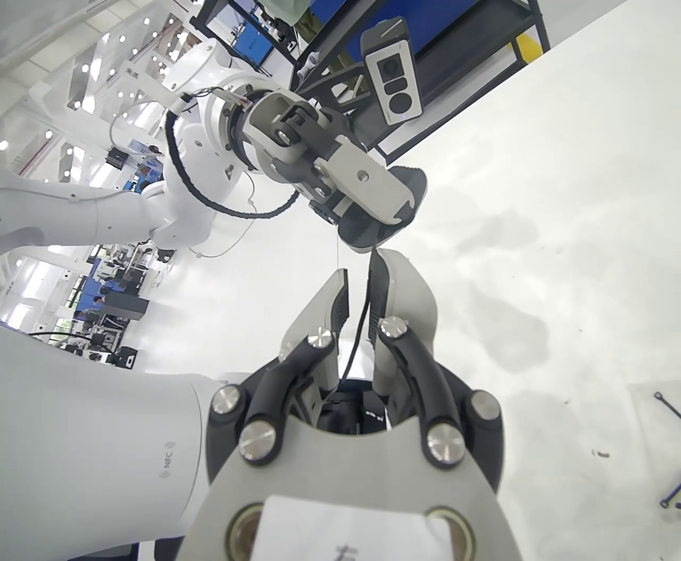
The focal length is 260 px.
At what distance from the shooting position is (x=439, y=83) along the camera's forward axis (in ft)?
3.117

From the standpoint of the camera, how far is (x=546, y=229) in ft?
0.904

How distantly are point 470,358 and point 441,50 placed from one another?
4.158ft

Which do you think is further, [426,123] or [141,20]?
[141,20]

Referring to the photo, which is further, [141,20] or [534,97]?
[141,20]

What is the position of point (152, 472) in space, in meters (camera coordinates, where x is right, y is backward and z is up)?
(-0.236, -0.266, -0.236)

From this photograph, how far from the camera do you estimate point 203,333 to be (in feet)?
8.458

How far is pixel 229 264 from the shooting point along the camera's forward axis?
283.9cm

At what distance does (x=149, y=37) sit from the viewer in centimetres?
419.6

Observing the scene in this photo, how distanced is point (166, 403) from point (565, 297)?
482 millimetres

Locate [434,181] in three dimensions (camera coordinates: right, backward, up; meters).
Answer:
(0.128, -0.407, 0.140)

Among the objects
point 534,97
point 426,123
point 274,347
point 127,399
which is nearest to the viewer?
point 127,399

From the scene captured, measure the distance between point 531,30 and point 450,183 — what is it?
129.5 centimetres

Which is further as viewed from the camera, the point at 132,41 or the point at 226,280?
the point at 132,41

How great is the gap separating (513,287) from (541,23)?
0.991 m

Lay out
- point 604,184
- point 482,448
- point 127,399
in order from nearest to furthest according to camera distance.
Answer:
point 482,448 → point 604,184 → point 127,399

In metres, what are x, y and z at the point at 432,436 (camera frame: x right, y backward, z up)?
(0.018, -0.058, -0.039)

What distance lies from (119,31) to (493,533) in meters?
6.988

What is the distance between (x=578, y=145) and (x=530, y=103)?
109 mm

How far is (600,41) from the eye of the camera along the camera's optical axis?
0.994 ft

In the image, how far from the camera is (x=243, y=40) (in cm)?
423.0

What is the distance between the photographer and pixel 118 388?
0.284 m

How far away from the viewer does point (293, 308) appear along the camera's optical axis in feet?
5.899
